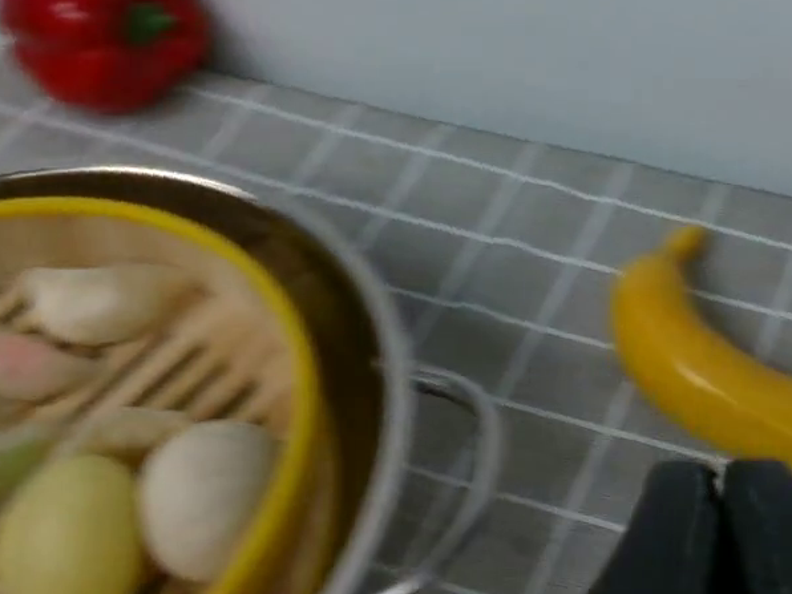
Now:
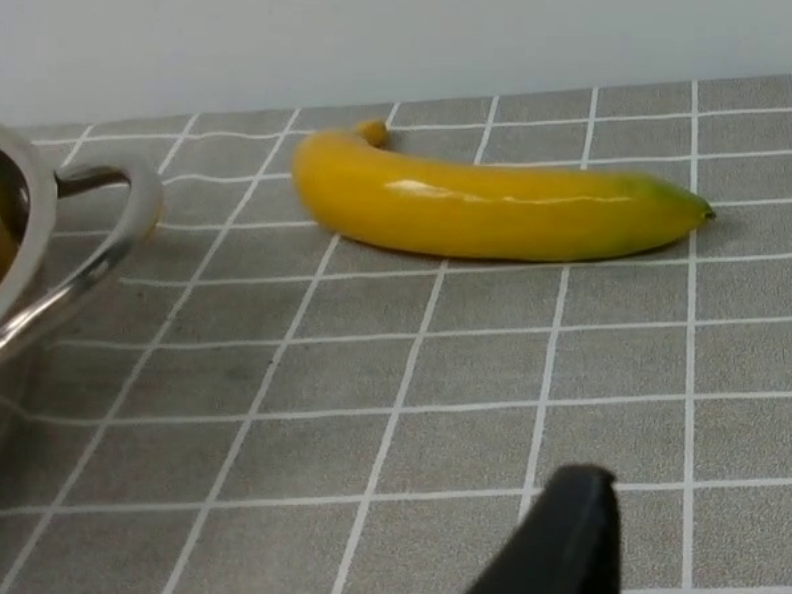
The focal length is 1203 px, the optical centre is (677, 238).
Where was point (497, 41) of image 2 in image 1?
out of view
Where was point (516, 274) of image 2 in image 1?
hidden
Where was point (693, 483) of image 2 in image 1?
out of view
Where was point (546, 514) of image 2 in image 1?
on the gripper
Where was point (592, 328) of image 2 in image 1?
out of view
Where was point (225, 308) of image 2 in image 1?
[521, 452]
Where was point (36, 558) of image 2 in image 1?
out of view
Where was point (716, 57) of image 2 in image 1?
out of view
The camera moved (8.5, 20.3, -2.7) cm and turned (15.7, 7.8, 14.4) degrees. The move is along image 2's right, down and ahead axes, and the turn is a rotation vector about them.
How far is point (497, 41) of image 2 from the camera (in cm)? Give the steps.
Match in image 1: out of view, so can't triangulate
Depth: about 57.8 cm
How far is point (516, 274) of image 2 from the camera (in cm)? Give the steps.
Match in image 1: hidden, so can't triangulate
Depth: about 45.6 cm
